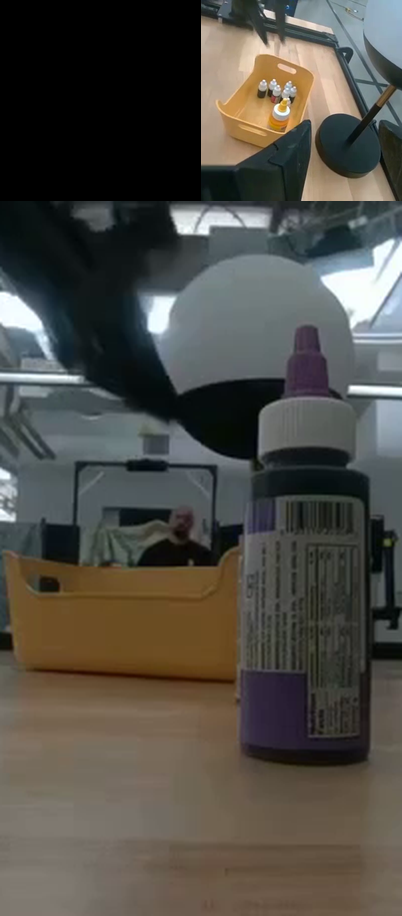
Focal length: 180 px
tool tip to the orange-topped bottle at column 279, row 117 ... 20.5 centimeters
